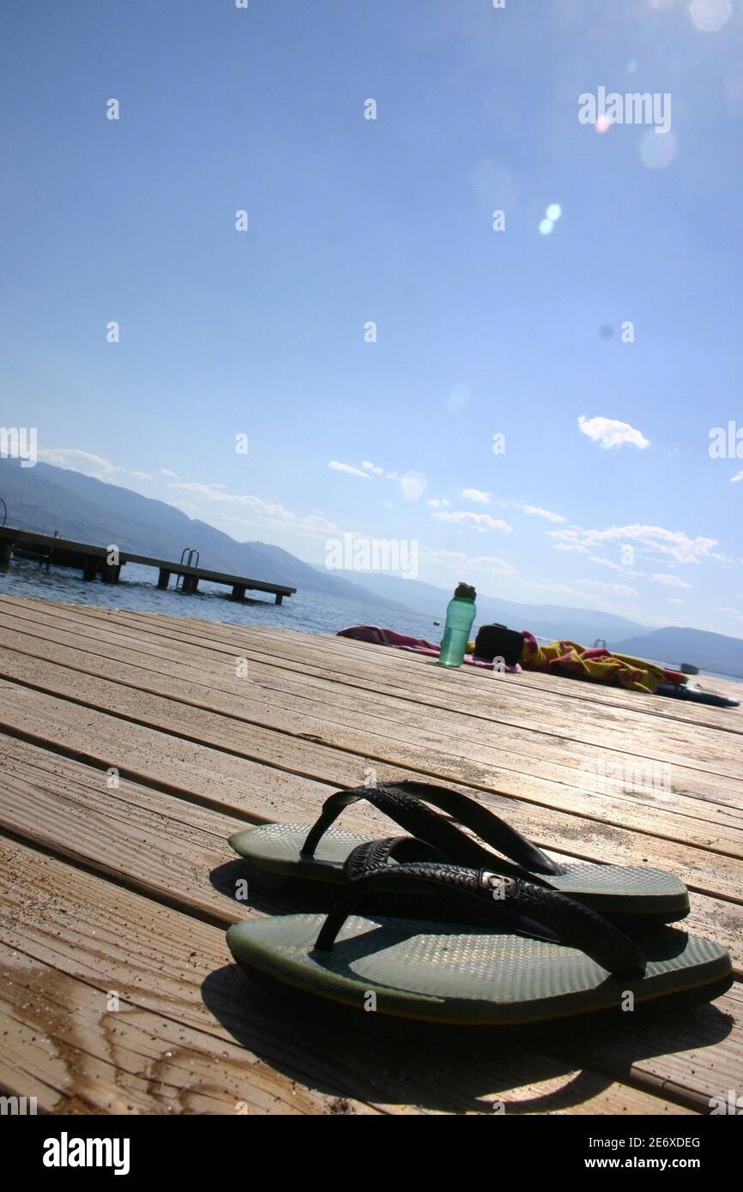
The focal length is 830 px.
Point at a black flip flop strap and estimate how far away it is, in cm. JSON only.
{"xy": [498, 900], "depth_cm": 43.4}
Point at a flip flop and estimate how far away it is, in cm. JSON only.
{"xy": [480, 955], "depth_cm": 46.1}
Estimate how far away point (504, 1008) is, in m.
0.429
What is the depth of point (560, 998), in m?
0.438
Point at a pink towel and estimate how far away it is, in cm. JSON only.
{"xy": [408, 644], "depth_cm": 192.2}
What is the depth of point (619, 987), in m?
0.447
